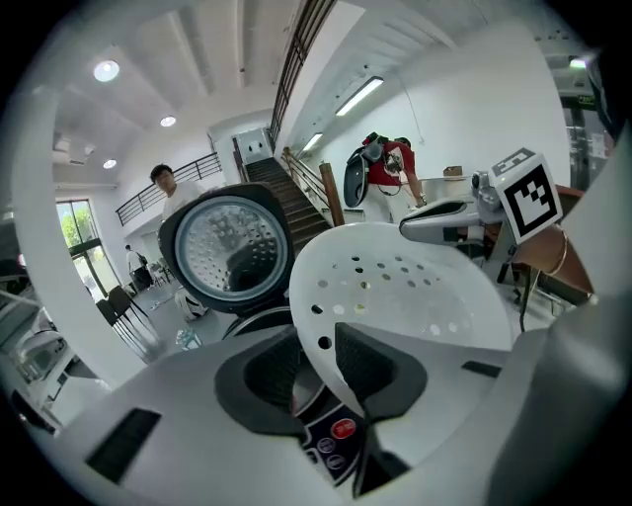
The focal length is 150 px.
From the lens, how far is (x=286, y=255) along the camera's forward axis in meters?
0.321

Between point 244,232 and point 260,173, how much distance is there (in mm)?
4890

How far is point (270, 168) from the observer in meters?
4.360

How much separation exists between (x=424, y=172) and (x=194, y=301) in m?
3.629

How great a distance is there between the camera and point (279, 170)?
4248mm

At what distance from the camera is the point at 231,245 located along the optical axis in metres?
0.277

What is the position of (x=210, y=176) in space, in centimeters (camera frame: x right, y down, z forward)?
(-363.8, -262.6, 423.6)

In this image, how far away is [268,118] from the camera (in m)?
4.240

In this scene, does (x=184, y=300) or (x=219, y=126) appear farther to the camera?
(x=219, y=126)

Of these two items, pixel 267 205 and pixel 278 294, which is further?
pixel 278 294

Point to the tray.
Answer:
(395, 287)

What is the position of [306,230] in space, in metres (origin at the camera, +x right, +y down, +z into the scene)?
(-0.169, -0.396, 2.765)

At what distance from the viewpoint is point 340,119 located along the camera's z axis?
279.9 cm

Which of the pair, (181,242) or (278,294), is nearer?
(181,242)

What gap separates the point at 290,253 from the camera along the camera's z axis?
1.055 ft

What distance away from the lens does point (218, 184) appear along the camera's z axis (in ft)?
14.351

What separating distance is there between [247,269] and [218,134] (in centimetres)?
666.4

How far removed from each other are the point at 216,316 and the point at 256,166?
16.073ft
